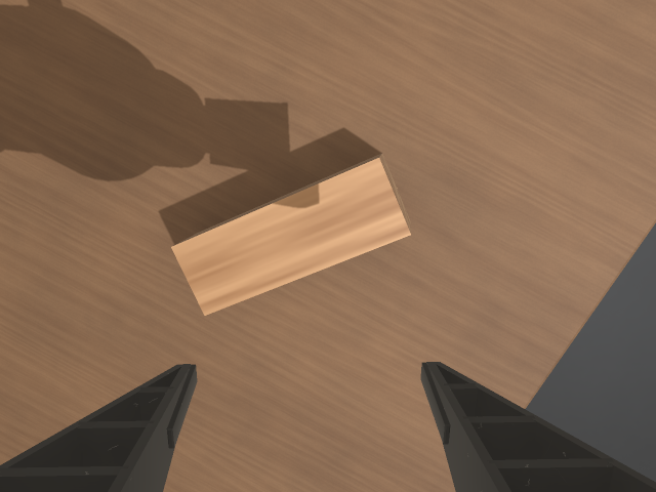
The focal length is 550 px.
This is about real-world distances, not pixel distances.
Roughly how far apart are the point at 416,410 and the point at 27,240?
251 millimetres

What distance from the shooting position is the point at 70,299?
13.00 inches

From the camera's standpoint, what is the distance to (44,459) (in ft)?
0.379

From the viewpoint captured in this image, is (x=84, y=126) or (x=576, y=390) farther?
(x=576, y=390)

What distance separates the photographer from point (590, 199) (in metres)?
0.277

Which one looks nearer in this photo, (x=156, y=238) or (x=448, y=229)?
(x=448, y=229)

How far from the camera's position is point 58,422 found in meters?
0.351

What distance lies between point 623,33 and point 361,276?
174mm

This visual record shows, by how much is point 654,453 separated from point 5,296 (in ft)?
4.257

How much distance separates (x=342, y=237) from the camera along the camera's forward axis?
0.261 meters

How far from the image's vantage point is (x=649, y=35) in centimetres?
25.7

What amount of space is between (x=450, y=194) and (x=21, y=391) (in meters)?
0.294

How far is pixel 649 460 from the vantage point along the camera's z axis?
1.179 m

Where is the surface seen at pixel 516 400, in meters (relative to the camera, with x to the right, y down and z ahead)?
(0.105, 0.086, 0.306)

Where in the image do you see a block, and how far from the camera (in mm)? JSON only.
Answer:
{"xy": [294, 236], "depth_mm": 265}

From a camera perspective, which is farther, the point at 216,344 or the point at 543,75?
the point at 216,344

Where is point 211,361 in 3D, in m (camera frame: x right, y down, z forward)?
(-0.070, 0.069, 0.326)

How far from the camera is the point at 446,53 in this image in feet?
0.889
